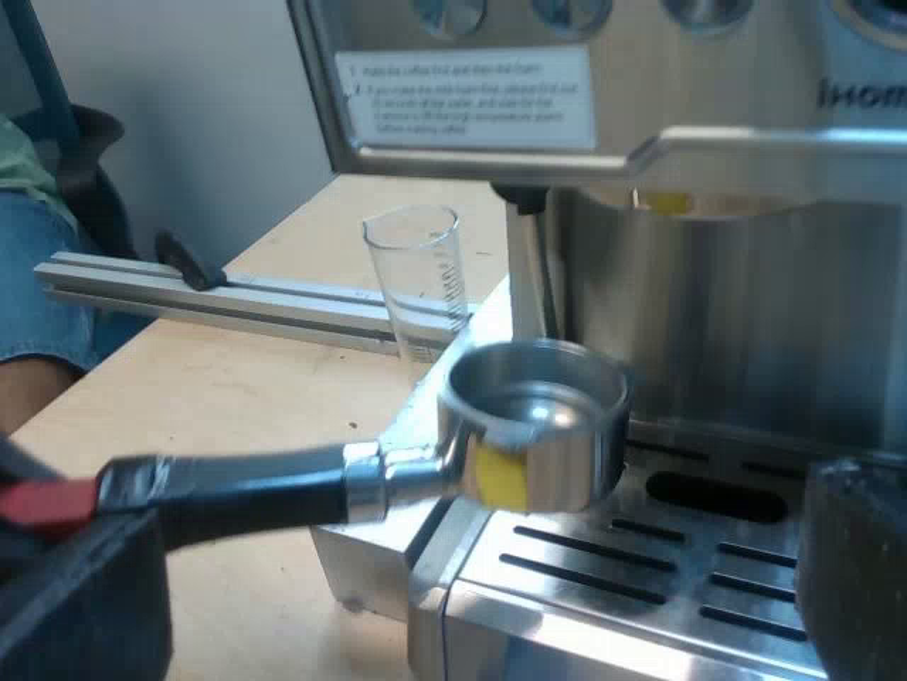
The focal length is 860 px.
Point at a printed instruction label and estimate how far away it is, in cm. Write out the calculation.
Position in the image: (440, 98)
Edges: (465, 50), (465, 146)
Apparent span = 146 - 50 = 96 px
Real span: about 2.5 cm
Distance = focal length * real span / apparent span = 860 * 2.5 / 96 = 22.4 cm
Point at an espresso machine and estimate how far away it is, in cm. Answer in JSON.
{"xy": [695, 159], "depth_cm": 20.8}
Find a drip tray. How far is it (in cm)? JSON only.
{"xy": [666, 582], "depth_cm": 32.2}
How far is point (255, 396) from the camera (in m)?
0.562
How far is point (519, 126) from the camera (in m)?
0.223
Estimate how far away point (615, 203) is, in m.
0.244
